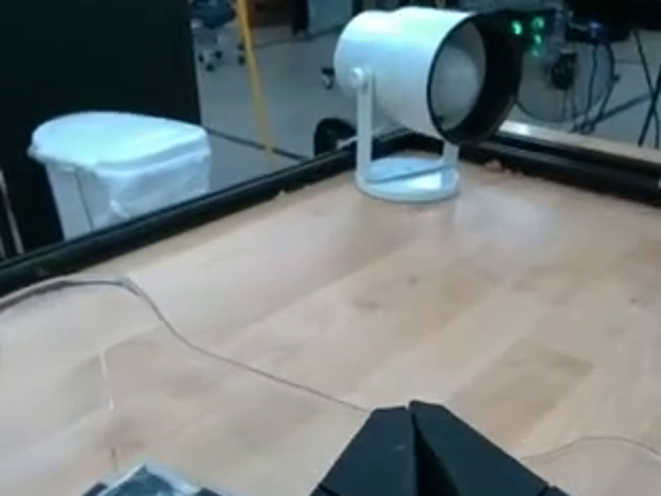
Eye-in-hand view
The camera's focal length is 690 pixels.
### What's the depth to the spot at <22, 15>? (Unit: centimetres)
~198.1cm

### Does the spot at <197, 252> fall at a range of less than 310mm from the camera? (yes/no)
no

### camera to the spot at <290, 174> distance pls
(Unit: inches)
~27.6in

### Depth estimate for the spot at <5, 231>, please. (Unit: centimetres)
~204.3cm

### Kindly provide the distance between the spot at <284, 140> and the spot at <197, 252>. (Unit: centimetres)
~295.6cm

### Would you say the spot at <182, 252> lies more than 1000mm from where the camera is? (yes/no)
no

